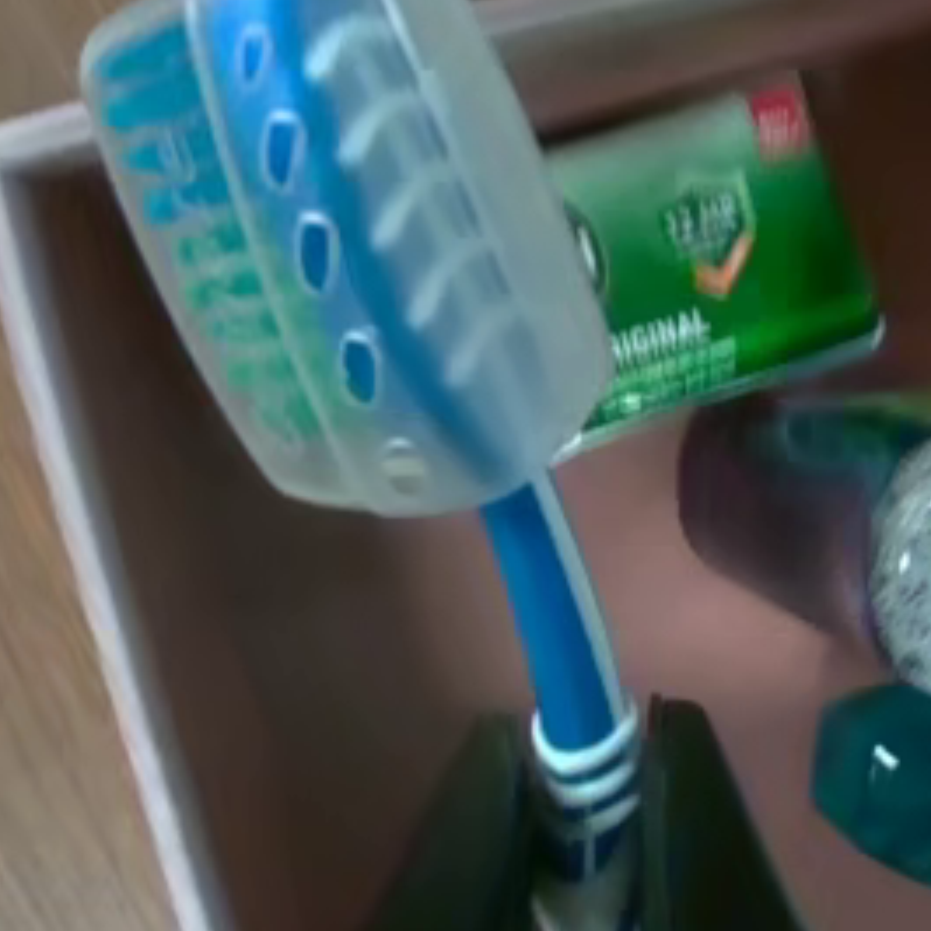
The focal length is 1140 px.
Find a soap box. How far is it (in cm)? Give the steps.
Pixel: (698, 204)
Edge pixels: (640, 124), (728, 393)
Span in pixels = √((728 - 640)² + (393 - 124)²) = 283 px
True span ≈ 5.3 cm
Distance = focal length × true span / span in pixels = 1140 × 5.3 / 283 = 21.3 cm
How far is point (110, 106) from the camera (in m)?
0.076
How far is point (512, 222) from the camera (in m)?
0.075
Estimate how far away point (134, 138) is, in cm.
7.6
